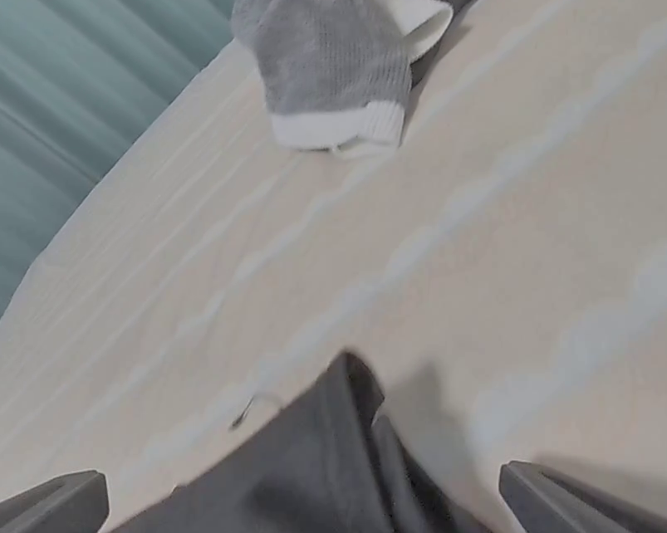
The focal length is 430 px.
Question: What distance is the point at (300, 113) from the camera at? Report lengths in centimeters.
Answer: The camera is separated from the point at (300, 113) by 27.5 cm.

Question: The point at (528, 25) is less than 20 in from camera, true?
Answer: Yes.

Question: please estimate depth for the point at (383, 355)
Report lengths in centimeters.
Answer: In this image, the depth of the point at (383, 355) is roughly 15.4 cm.

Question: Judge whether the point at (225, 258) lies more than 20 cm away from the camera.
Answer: Yes.

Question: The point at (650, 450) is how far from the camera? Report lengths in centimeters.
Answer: The point at (650, 450) sits 8.5 cm from the camera.

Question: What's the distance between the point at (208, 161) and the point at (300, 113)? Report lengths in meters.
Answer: The distance separating the point at (208, 161) and the point at (300, 113) is roughly 0.206 m.

